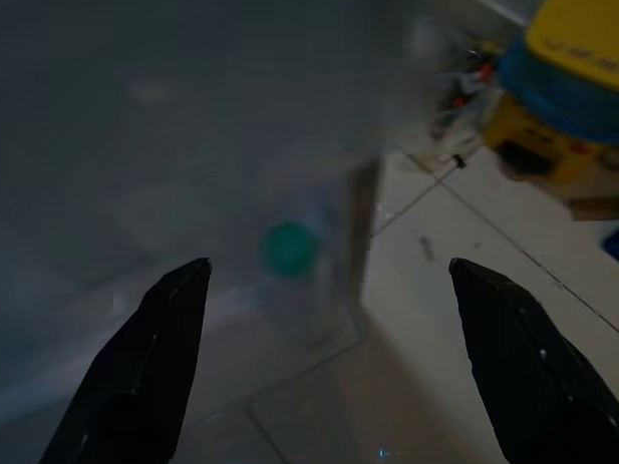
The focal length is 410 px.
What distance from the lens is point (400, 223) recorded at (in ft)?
2.884

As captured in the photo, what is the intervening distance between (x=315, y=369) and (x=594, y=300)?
1.834 ft

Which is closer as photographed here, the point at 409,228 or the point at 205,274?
the point at 205,274

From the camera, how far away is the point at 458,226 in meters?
0.866

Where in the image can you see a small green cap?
[288,249]

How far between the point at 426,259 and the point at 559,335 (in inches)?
31.32

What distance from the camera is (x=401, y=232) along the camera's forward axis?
87.2 cm

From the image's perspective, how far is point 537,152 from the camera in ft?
2.804

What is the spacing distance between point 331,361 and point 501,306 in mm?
735

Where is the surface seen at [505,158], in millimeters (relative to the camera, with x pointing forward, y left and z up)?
(897, -430, 161)

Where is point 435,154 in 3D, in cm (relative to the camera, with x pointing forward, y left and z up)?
(93.3, -28.8, 17.6)

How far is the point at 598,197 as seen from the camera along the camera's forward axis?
2.830 feet

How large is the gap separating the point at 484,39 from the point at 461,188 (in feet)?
1.400

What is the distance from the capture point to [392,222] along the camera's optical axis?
34.70 inches

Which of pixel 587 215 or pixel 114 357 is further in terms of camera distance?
pixel 587 215

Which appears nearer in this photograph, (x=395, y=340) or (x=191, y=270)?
(x=191, y=270)

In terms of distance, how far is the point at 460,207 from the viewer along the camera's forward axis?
0.883 meters

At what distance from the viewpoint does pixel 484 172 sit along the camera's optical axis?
91.1cm
